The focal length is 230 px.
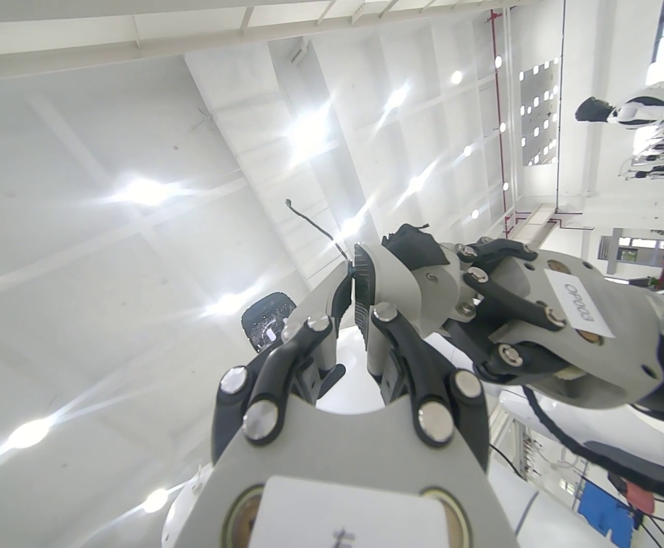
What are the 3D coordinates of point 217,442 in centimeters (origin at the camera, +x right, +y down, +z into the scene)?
(-3.6, 5.0, 6.2)

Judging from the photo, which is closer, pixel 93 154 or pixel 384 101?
pixel 93 154

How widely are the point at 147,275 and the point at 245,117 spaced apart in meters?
1.663

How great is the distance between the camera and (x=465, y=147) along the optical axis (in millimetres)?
4176

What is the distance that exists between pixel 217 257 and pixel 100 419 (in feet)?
5.410

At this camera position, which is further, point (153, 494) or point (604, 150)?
point (604, 150)

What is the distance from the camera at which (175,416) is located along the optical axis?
94.00 inches

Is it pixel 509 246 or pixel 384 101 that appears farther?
pixel 384 101

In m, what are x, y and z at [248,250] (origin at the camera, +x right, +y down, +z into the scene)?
(-1.131, -0.067, 2.524)

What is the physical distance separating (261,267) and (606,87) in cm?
614.5

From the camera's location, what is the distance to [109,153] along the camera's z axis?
180.5 cm

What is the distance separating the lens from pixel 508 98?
452.3 centimetres

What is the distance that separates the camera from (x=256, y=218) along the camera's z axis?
98.43 inches

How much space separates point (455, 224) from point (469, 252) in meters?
4.765

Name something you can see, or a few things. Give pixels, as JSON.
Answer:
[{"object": "thin dark plastic zip tie", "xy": [311, 222]}]

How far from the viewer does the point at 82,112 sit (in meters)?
1.719

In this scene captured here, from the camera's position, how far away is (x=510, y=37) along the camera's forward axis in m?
4.078

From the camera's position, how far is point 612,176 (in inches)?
171.95
